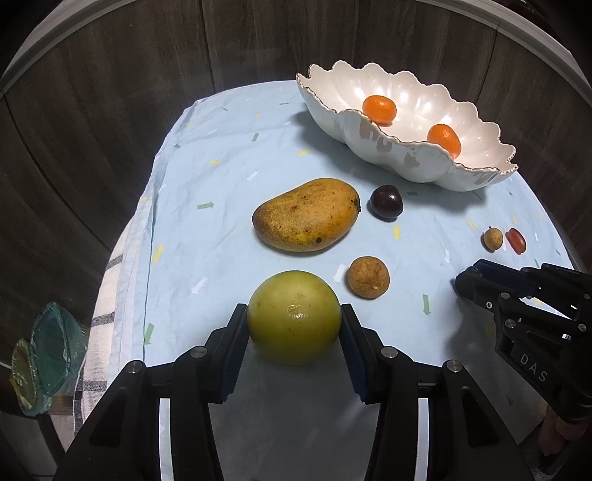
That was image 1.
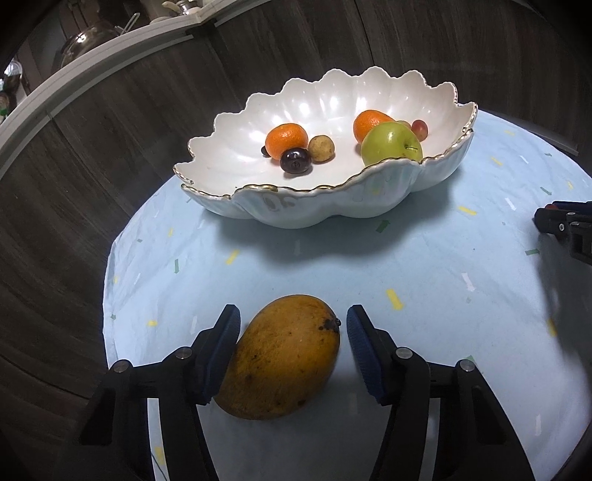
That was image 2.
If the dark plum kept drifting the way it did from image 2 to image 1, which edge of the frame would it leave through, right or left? right
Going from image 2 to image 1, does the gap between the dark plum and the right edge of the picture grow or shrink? shrink
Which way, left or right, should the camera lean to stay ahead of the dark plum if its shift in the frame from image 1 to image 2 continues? left
